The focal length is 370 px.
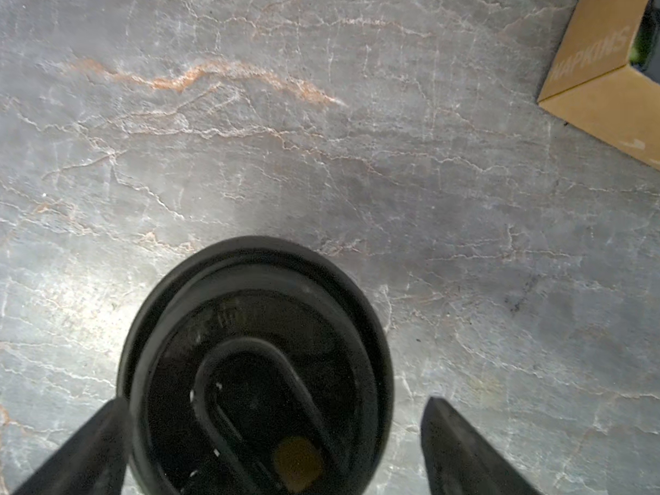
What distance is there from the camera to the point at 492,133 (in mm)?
245

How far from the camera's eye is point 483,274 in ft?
0.819

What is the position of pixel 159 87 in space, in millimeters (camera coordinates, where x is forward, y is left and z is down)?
(209, 107, -94)

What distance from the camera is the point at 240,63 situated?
21.6 cm

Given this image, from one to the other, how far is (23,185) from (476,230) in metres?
0.285

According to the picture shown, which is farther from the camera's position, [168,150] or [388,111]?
[388,111]

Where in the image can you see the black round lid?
[257,383]

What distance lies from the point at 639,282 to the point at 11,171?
0.401 meters

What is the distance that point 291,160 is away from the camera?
0.740 ft

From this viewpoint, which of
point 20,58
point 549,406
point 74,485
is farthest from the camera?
point 549,406

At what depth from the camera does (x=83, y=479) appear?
0.251 feet

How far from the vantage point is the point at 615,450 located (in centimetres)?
27.1

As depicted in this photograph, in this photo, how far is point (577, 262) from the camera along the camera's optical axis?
25.9 centimetres

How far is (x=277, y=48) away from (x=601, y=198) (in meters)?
0.224

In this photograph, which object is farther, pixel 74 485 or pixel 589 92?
pixel 589 92

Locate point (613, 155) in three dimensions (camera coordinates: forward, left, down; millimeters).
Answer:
(259, -177, -57)

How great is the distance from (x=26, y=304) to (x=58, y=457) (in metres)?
0.185

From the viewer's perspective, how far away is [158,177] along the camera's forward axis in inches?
8.37
